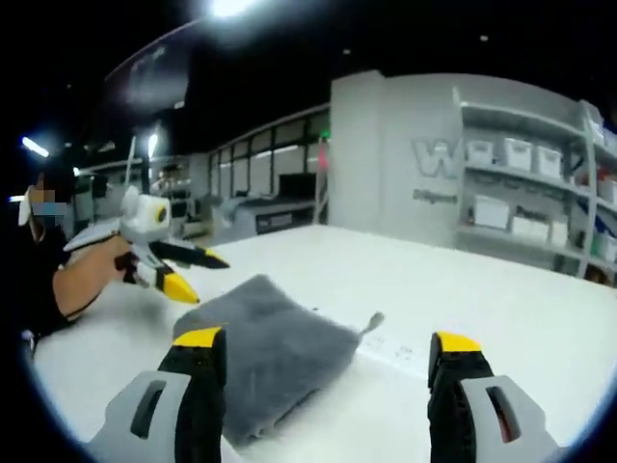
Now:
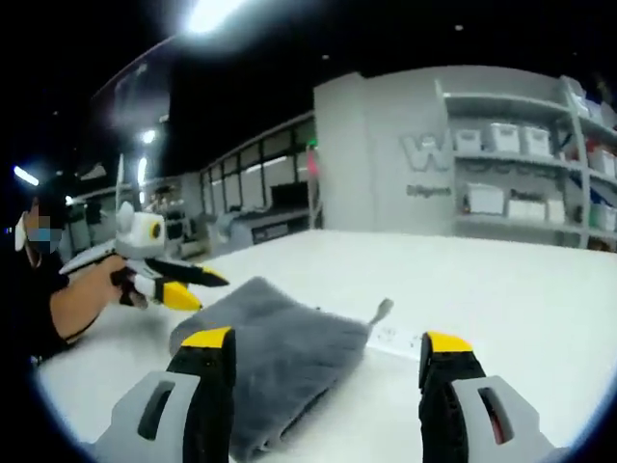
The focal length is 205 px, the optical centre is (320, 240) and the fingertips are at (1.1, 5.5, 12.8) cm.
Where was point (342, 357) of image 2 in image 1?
[334, 361]
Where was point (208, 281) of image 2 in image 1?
[210, 263]
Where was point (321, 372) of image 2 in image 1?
[314, 373]
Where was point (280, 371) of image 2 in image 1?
[277, 369]
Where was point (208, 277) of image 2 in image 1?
[210, 260]
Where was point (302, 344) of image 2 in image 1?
[299, 346]
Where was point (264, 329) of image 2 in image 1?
[265, 328]
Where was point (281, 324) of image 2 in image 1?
[282, 325]
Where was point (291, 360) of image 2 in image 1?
[288, 360]
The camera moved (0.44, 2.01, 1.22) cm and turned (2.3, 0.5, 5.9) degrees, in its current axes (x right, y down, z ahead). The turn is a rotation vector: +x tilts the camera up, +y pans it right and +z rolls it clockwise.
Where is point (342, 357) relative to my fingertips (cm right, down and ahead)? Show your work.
Match in image 1: (334, 361)
Lens distortion: too large to triangulate
Depth ≈ 14.5 cm
Right of the camera ≈ 1.8 cm
Down from the camera ≈ 9.4 cm
Offset = (right, down, depth) - fingertips = (1.8, 9.4, 14.5) - (1.1, 5.5, 12.8) = (0.7, 3.9, 1.7) cm
Would closing now pinch that exact spot? no
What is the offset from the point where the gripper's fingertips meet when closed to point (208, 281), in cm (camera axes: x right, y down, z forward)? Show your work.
Match in image 1: (210, 263)
Lens distortion: too large to triangulate
Depth ≈ 29.8 cm
Right of the camera ≈ -18.5 cm
Down from the camera ≈ 6.7 cm
Offset = (right, down, depth) - fingertips = (-18.5, 6.7, 29.8) - (1.1, 5.5, 12.8) = (-19.6, 1.2, 17.0) cm
Would closing now pinch that exact spot? no
